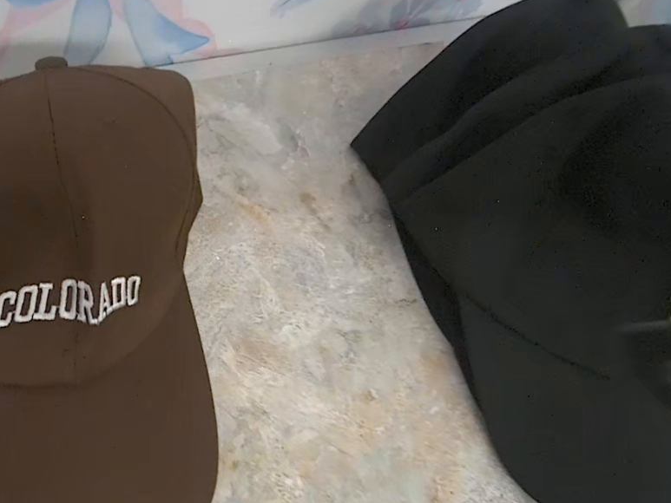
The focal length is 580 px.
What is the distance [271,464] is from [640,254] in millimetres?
231

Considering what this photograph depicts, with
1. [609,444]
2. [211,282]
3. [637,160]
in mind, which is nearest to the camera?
[211,282]

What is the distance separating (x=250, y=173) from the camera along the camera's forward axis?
0.390 metres

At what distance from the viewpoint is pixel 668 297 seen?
0.400 metres

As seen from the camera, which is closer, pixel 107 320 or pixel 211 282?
pixel 107 320

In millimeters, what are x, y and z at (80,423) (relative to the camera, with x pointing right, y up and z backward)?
(-111, -73, -240)

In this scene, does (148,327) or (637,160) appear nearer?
(148,327)

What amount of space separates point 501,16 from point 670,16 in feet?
1.031

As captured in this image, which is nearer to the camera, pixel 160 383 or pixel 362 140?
pixel 160 383

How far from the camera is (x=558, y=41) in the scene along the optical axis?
0.409 metres

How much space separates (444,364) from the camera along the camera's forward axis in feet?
1.326

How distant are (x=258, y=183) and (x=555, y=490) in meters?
0.233

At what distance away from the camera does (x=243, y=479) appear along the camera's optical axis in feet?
1.007

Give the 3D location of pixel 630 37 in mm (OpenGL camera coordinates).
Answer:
(149, 111, -395)

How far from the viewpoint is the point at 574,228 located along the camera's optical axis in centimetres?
40.2

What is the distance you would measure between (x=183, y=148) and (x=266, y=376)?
0.134m

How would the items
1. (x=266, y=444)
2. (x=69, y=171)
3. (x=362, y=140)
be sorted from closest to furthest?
1. (x=69, y=171)
2. (x=266, y=444)
3. (x=362, y=140)

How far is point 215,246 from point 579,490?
9.34 inches

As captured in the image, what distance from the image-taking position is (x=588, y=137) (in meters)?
0.385

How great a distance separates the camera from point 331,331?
37.2cm

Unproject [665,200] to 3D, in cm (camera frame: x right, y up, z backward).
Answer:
(15.9, 2.5, -38.3)

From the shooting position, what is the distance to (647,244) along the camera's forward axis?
15.60 inches

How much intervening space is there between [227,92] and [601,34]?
0.216 meters
